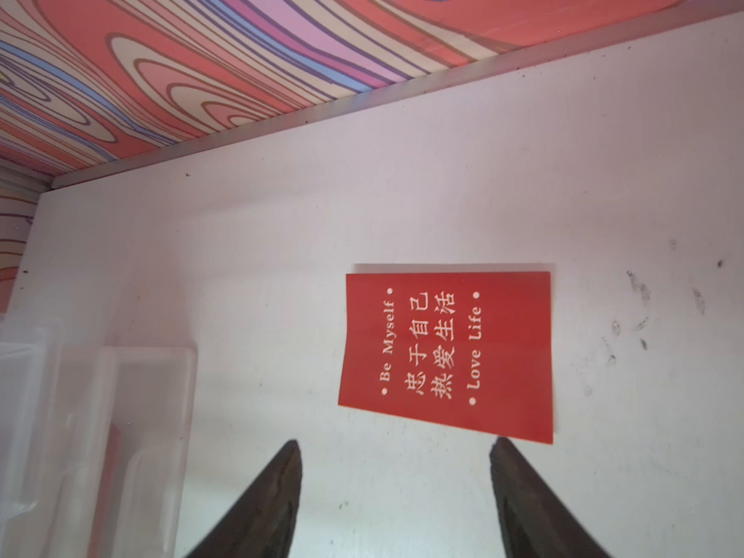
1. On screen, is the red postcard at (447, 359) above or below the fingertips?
above
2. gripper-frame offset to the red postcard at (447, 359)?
right by 31mm / down by 54mm / forward by 106mm
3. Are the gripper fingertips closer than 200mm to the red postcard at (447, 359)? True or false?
true
